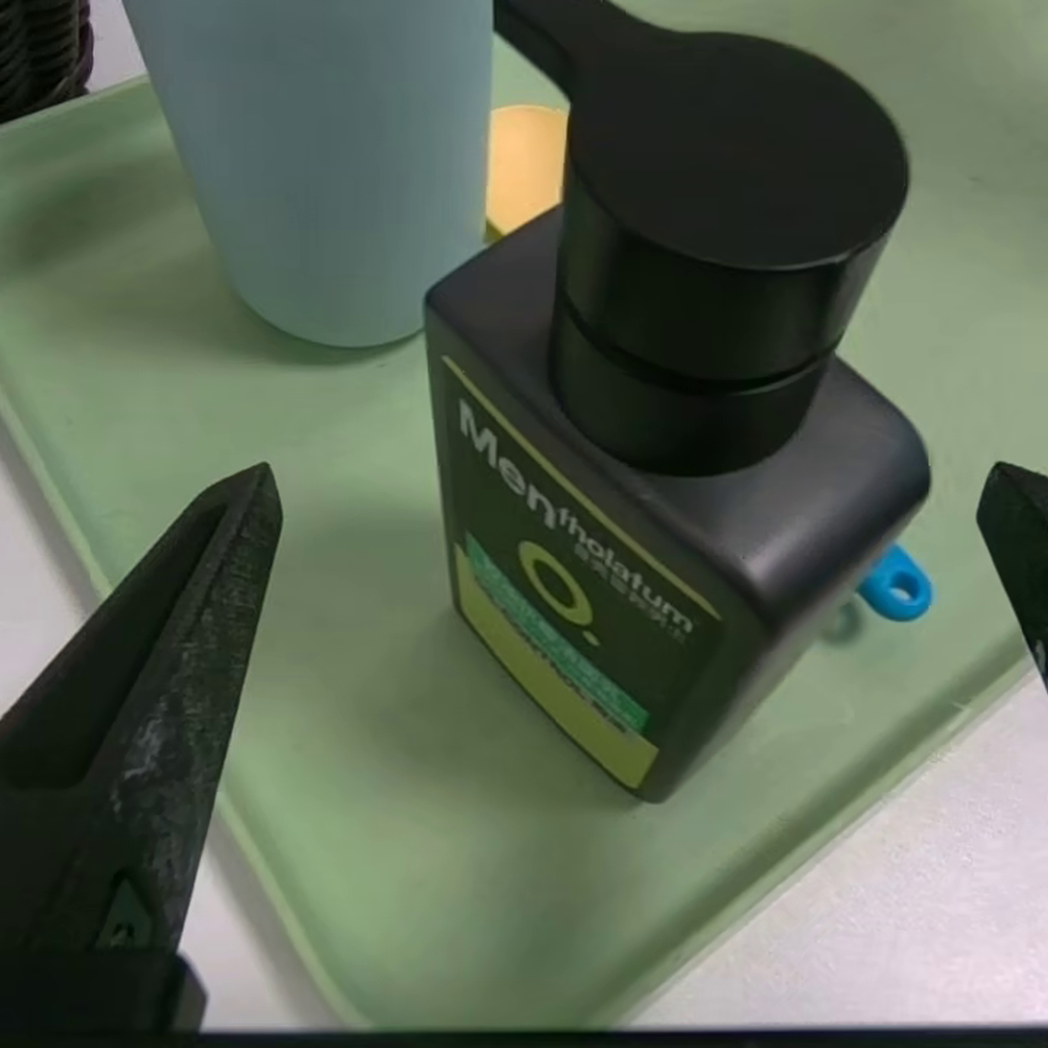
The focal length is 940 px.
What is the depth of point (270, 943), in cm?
17.7
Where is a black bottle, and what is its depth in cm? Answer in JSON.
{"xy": [689, 470], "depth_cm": 10.8}
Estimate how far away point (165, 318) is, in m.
0.239
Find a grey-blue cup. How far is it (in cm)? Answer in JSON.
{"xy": [326, 92], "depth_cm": 16.6}
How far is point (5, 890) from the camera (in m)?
0.064
